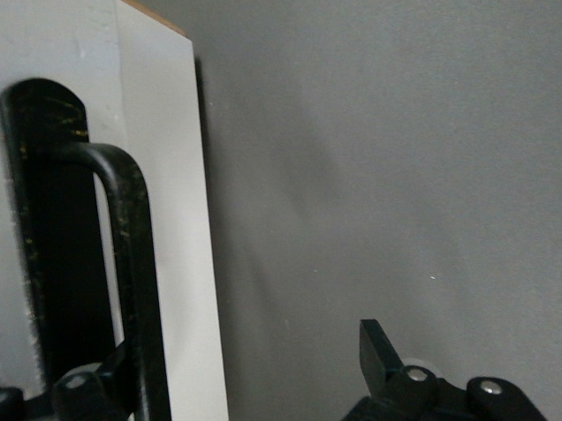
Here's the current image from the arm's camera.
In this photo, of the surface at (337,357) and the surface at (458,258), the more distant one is the surface at (337,357).
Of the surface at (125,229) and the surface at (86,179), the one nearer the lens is the surface at (125,229).
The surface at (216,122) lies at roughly 268 millimetres from the camera.
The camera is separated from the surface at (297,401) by 287 millimetres.
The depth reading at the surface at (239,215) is 275 millimetres.
